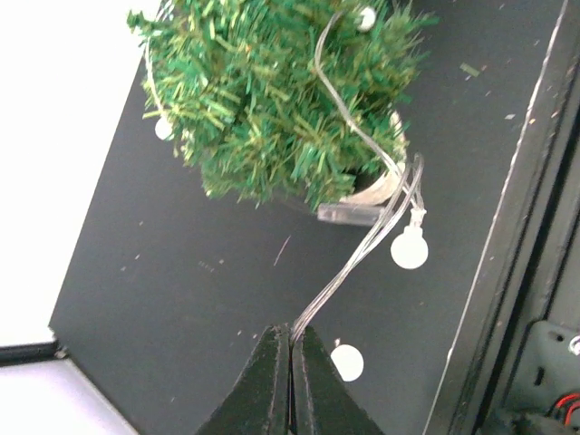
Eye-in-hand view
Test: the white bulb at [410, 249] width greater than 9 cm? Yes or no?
No
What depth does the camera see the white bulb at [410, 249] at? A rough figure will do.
0.37 m
